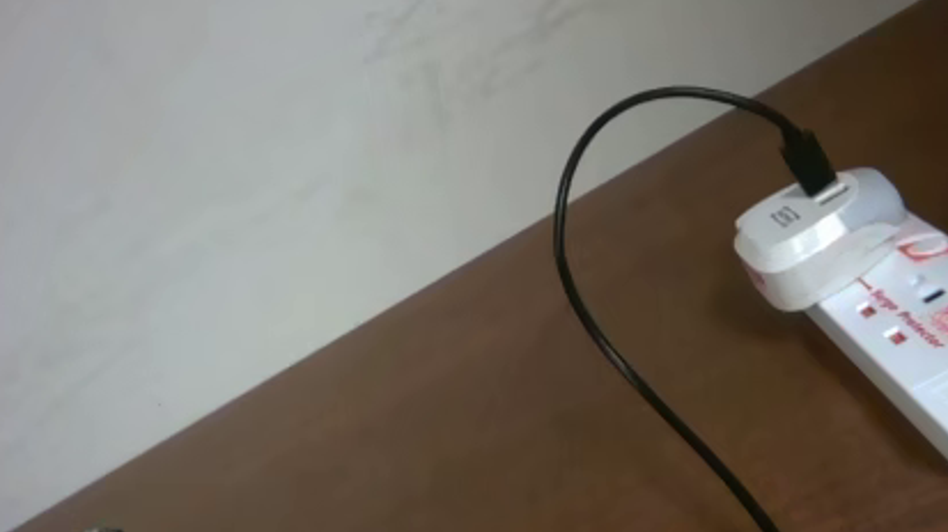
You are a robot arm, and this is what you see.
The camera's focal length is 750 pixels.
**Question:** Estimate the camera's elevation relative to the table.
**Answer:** The camera is at 24.0cm.

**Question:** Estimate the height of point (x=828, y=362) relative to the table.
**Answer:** Its height is 0.0cm.

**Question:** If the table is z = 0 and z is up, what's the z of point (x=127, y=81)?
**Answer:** Its height is 26.0cm.

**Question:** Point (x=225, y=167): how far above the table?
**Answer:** It's 17.2cm up.

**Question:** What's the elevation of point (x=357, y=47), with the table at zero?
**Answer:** Its height is 19.4cm.

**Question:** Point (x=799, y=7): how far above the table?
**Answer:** It's 4.5cm up.

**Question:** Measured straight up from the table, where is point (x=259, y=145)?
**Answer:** It's 17.3cm up.

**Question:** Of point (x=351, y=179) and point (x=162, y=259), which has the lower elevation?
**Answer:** It's point (x=351, y=179).

